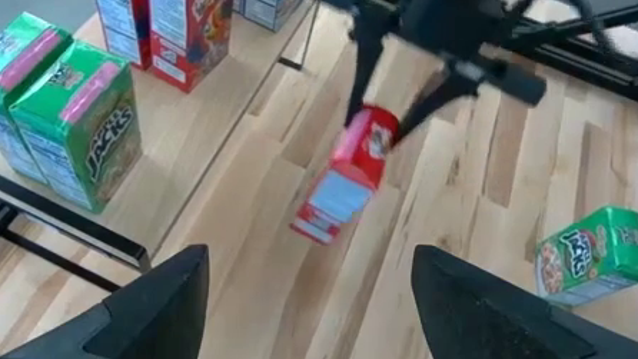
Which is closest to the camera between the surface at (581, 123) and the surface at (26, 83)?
surface at (26, 83)
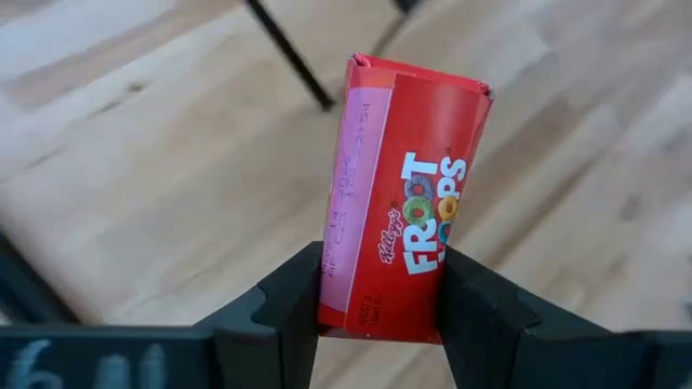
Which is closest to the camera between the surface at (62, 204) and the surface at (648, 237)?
surface at (62, 204)
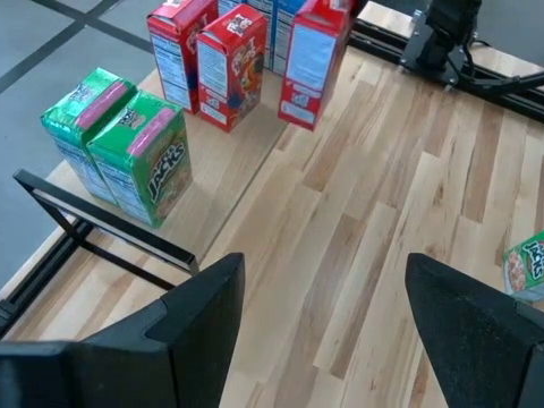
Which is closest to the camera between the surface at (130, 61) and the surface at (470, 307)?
surface at (470, 307)
